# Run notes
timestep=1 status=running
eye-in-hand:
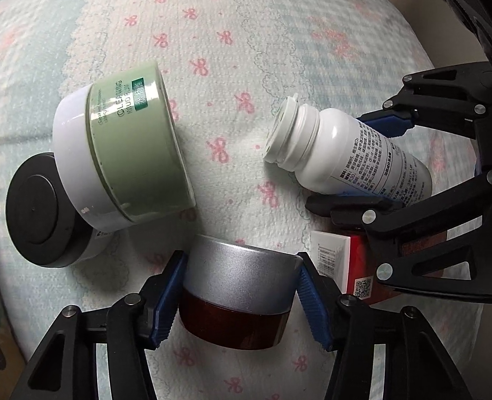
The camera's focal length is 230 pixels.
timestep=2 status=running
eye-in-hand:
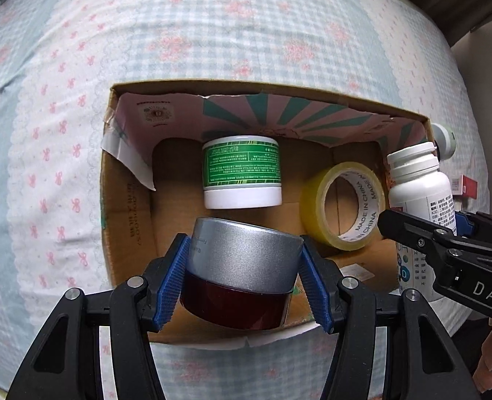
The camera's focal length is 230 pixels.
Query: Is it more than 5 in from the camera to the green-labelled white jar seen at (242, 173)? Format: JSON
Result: {"result": true}
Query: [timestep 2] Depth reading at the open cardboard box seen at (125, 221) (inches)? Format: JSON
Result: {"result_in": 5.7}
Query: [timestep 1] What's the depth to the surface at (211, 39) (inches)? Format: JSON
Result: {"result_in": 5.2}
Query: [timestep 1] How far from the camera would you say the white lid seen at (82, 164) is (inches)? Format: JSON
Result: {"result_in": 2.2}
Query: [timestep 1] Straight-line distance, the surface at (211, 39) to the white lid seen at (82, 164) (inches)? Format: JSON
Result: {"result_in": 5.2}
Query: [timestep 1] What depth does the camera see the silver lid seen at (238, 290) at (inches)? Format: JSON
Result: {"result_in": 2.8}
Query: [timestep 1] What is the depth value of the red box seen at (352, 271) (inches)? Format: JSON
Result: {"result_in": 3.8}
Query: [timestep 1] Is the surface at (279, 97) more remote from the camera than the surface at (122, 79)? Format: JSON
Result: {"result": true}
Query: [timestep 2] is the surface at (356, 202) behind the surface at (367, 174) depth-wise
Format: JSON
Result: {"result": true}
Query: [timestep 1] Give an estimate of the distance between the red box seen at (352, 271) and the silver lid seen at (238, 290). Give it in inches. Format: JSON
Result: {"result_in": 2.3}
